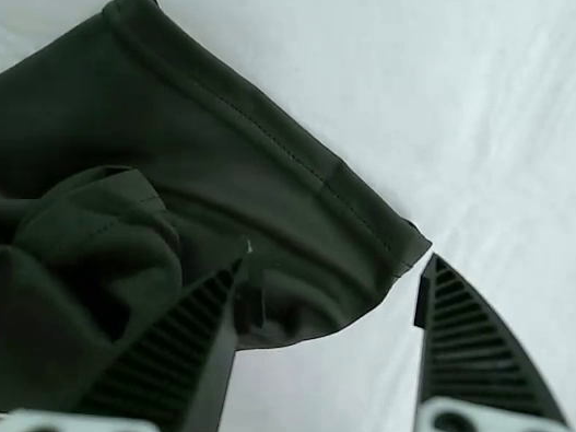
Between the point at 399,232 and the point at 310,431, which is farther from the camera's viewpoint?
the point at 310,431

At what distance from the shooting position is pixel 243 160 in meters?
0.188

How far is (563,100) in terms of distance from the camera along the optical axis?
18.5cm

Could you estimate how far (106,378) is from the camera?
90 millimetres

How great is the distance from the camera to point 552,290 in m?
0.209

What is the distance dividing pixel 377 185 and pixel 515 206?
5.5 centimetres

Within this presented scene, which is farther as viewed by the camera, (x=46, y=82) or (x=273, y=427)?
(x=273, y=427)

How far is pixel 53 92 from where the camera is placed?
17.6cm

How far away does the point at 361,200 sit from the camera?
0.189 meters

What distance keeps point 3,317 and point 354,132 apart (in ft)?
0.476

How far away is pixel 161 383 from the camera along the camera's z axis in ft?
0.296

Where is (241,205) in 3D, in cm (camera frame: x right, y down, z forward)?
(-1.8, -0.4, 19.1)

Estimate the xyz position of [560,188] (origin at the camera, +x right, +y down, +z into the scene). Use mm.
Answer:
(107, -11, 195)

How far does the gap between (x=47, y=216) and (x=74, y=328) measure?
0.040 meters

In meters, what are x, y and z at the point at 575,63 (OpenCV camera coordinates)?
(0.106, -0.056, 0.181)

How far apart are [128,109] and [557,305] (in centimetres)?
19.0

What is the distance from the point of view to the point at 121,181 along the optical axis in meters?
0.170

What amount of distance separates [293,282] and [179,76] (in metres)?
0.090

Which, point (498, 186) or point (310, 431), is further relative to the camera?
point (310, 431)

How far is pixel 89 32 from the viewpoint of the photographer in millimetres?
169

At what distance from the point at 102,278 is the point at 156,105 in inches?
2.54
